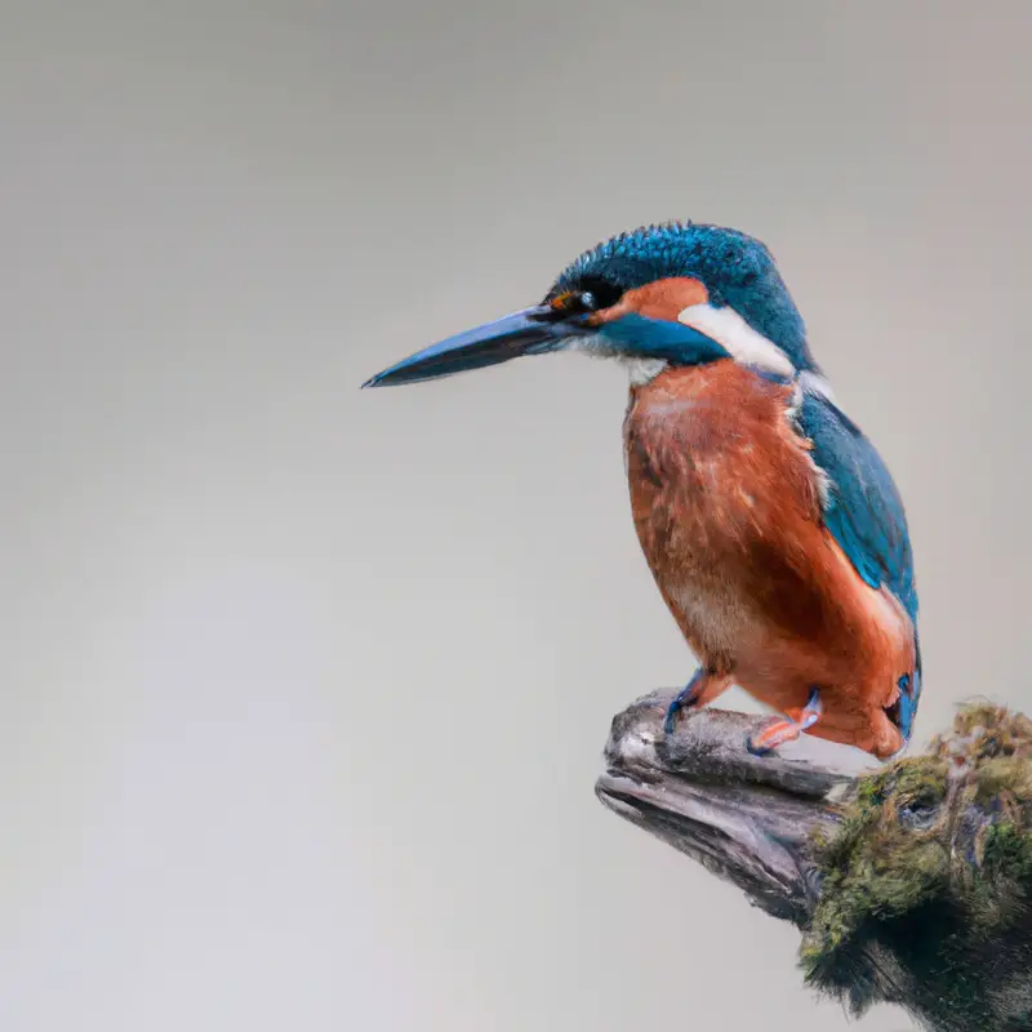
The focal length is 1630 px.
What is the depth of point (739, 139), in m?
0.333
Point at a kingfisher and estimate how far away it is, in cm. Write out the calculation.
Position in the image: (738, 481)
Endpoints: (599, 245), (897, 752)
Size in pixels = sqrt((897 - 599)^2 + (752 - 245)^2) = 588 px
True size: about 10.6 cm
Distance = focal length * true size / size in pixels = 1630 * 10.6 / 588 = 29.4 cm
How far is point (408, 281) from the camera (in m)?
0.359
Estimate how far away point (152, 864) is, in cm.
35.9
